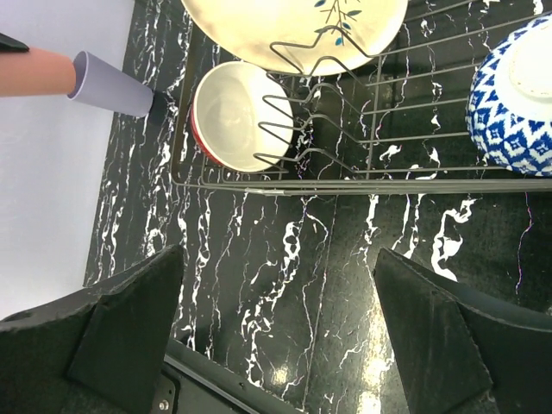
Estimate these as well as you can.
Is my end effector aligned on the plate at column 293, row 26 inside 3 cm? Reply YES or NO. YES
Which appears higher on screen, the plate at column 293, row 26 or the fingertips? the plate at column 293, row 26
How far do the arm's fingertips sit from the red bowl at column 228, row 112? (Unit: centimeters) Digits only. 26.2
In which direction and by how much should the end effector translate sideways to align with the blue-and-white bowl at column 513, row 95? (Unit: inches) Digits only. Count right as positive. 6.1
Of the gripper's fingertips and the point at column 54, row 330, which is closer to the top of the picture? the gripper's fingertips
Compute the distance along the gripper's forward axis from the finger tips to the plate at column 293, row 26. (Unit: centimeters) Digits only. 27.1
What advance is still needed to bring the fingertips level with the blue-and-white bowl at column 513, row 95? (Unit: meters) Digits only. 0.117
